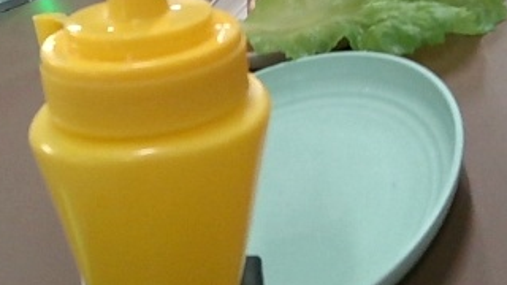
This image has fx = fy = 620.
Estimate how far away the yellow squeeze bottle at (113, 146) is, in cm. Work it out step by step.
Real size ≈ 3.9 cm
Edges: (30, 143), (259, 154)
Size in pixels = √((259 − 30)² + (154 − 143)²) = 229 px
Distance from the camera = focal length × real size / size in pixels = 620 × 3.9 / 229 = 10.6 cm
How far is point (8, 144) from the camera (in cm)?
54.3
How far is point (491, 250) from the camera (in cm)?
23.9
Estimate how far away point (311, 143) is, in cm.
34.1
